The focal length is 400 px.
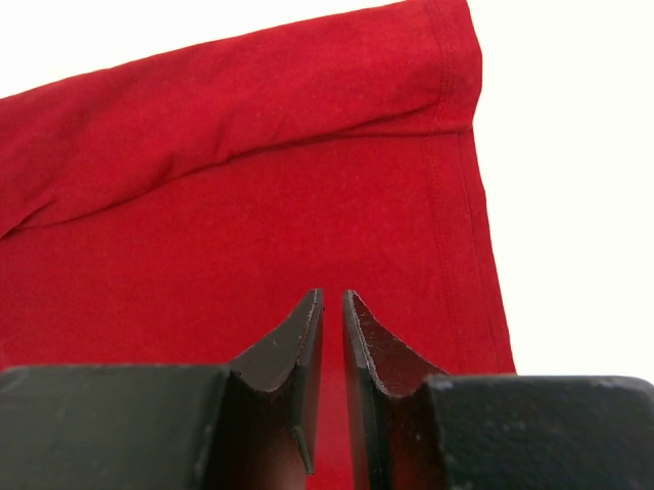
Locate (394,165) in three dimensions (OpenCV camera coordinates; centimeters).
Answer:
(4.0, -5.7, 26.8)

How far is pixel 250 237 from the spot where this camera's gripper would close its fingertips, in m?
0.139

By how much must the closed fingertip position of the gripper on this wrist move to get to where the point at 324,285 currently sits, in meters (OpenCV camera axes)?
(-0.006, 0.005, 0.122)

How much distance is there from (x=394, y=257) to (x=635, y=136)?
18.0 cm

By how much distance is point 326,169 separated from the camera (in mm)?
271

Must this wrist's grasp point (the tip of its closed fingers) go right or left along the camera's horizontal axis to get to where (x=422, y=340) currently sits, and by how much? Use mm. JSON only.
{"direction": "right", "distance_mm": 60}

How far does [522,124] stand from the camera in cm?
27.0

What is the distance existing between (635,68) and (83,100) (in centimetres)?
37.1

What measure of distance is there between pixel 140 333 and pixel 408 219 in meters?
0.200

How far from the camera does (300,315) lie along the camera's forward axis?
0.115 meters

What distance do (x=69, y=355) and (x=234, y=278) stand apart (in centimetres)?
13.0

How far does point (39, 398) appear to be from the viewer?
1.28 inches

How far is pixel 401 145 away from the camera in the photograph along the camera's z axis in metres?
0.268

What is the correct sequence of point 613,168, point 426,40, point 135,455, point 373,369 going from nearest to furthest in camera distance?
point 135,455 < point 373,369 < point 426,40 < point 613,168

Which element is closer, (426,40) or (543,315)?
(426,40)

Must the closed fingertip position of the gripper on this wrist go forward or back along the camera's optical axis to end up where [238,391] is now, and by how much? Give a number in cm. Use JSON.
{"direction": "back", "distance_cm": 10.8}

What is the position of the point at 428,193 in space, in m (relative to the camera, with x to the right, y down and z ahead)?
(0.062, -0.039, 0.268)

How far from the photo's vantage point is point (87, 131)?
269 mm

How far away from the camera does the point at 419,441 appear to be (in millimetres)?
40

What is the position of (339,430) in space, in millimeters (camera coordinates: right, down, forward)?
(3, 121, 271)

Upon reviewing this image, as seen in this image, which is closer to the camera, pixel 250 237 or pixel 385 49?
pixel 385 49

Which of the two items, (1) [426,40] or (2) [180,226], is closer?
(1) [426,40]

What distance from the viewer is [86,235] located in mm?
278

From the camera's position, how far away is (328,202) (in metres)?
0.271

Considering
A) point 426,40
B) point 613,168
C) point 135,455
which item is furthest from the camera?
point 613,168

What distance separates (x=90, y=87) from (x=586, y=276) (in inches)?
14.12

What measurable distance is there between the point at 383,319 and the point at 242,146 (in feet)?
0.488
